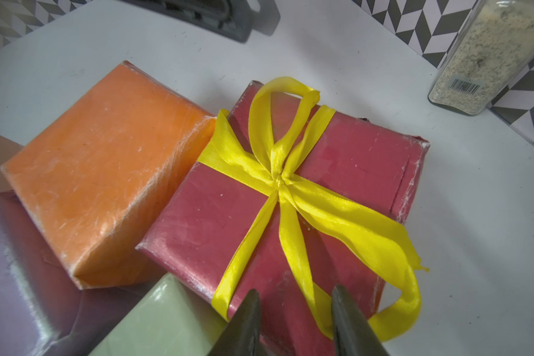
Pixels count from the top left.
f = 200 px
If an object at the centre and the dark red gift box at x=364, y=161 were listed from left to right, would the dark red gift box at x=364, y=161 be listed before or after the centre object?
After.

Which side of the photo is the pale spice jar not on, right or left?
Left.

For 'the gripper does not have the pale spice jar on its ___ side' to be accurate in the camera view, which word goes in the blank, right or left?
Left.

